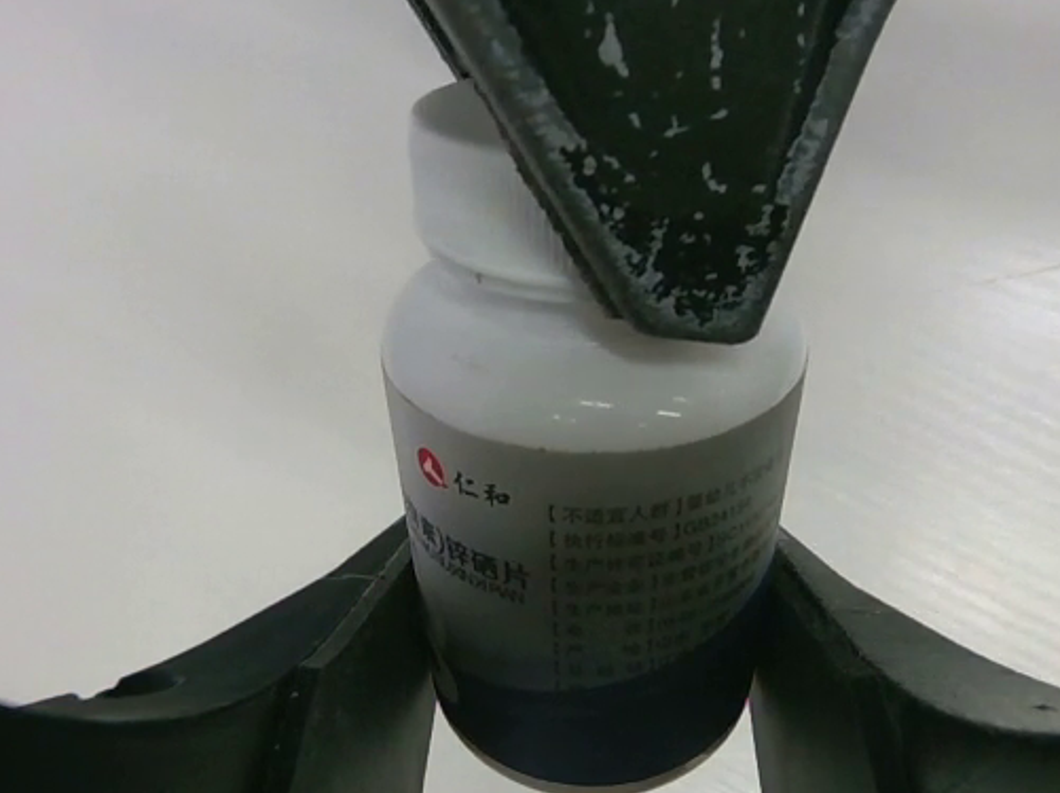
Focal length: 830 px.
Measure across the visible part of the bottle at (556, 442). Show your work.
Real size ≈ 4.6 cm
Edge pixels: (393, 422), (785, 471)
Apparent size = sqrt((785 - 393)^2 + (471 - 422)^2) = 395 px
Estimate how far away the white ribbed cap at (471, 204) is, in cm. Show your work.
Real size ≈ 2.1 cm
Edge pixels: (415, 103), (516, 284)
Apparent size = sqrt((516 - 415)^2 + (284 - 103)^2) = 207 px
Distance = focal length * real size / apparent size = 830 * 2.1 / 207 = 8.4 cm
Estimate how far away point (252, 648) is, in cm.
8.6
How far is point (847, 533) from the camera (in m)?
0.245
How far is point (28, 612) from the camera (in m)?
0.332
